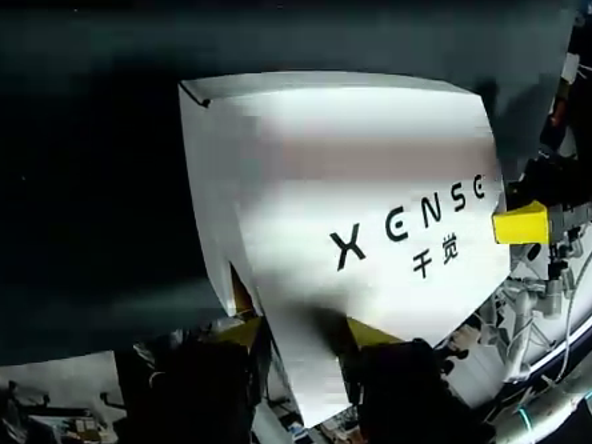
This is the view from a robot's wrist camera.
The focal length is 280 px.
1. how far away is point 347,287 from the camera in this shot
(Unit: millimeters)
107 mm
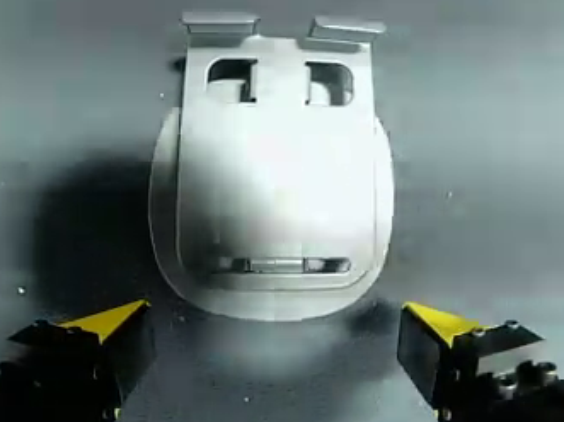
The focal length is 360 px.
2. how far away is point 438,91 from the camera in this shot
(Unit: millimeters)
124 mm
